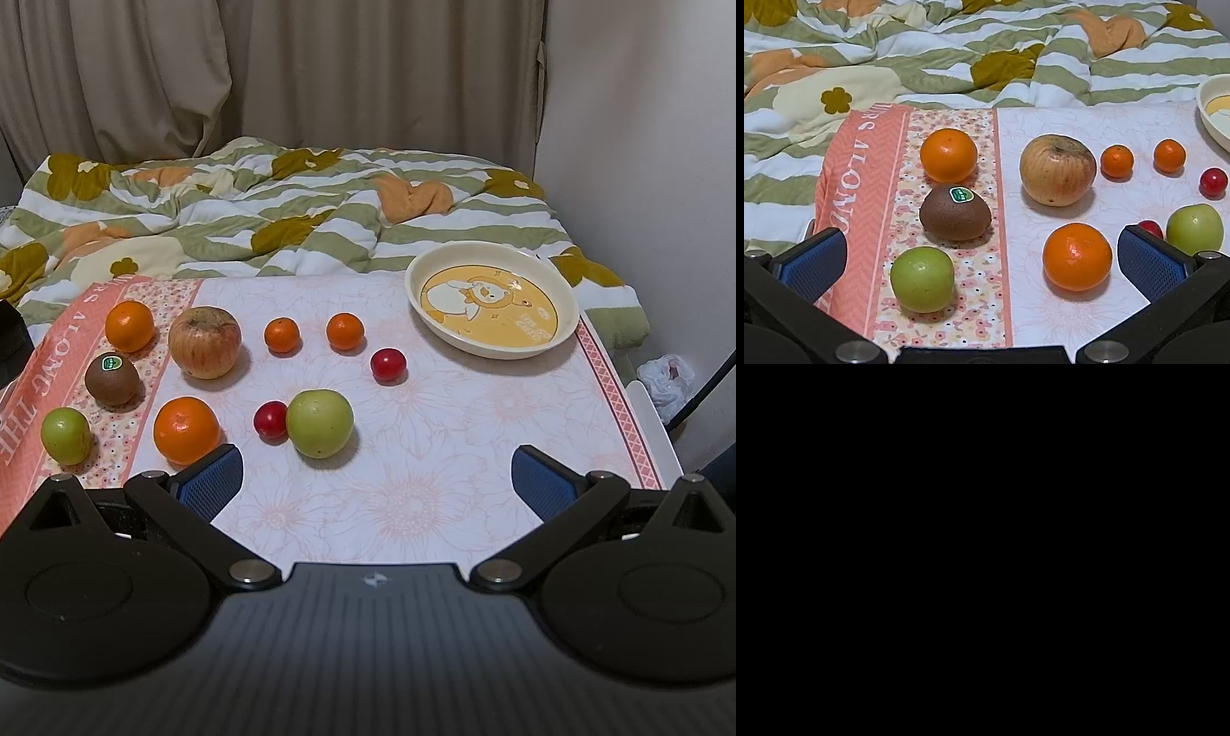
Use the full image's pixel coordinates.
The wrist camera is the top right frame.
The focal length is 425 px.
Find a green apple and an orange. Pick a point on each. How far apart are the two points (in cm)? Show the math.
Green apple: pixel (922, 278), depth ≈ 29.9 cm
Orange: pixel (1077, 255), depth ≈ 31.6 cm
Difference across the image ≈ 11.8 cm
Depth difference = 31.6 - 29.9 = 1.7 cm
Straight-line distance = sqrt(difference across the image^2 + depth difference^2) = sqrt(11.8^2 + 1.7^2) = 11.9 cm
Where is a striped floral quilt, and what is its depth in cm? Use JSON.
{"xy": [927, 46], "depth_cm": 102.8}
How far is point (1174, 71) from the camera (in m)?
0.969
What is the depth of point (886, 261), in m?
0.359
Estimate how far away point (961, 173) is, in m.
0.421
